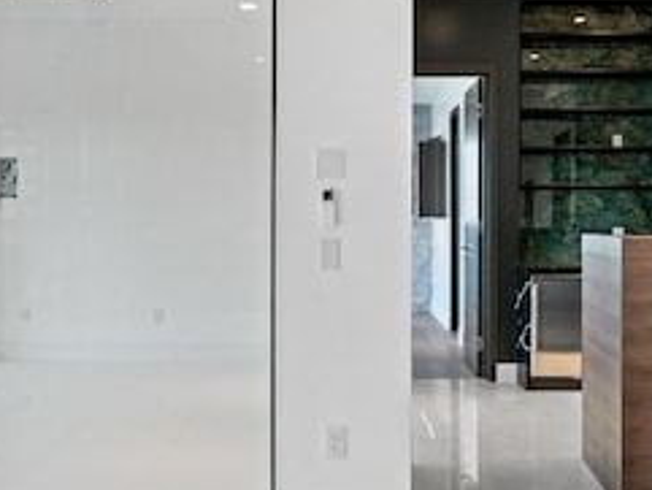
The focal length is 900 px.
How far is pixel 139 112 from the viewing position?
366cm

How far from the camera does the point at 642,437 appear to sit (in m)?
3.76

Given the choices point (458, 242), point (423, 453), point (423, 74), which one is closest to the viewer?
point (423, 453)

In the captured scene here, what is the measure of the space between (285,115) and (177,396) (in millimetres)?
1270

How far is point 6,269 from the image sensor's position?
3.68 m

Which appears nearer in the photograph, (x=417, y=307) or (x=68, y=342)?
(x=68, y=342)

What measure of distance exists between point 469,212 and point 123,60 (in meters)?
4.61

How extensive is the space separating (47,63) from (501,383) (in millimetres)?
4286

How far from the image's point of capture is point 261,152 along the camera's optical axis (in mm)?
3643

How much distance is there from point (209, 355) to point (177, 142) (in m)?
0.88

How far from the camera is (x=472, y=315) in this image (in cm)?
751

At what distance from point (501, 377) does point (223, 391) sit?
3.49 metres

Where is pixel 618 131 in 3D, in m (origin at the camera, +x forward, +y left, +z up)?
(6.91, -2.25, 0.88)

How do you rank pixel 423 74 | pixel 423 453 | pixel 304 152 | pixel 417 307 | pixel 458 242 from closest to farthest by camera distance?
pixel 304 152 < pixel 423 453 < pixel 423 74 < pixel 458 242 < pixel 417 307

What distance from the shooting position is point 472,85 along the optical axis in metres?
7.44

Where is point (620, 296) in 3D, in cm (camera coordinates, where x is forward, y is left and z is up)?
(375, -123, -21)

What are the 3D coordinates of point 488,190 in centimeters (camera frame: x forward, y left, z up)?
(670, -121, 41)

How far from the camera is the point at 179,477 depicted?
3.79 metres

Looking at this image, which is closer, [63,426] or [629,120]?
[63,426]

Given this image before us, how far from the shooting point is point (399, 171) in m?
3.45

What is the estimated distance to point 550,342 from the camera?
21.0 feet

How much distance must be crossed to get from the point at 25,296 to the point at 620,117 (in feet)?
16.1
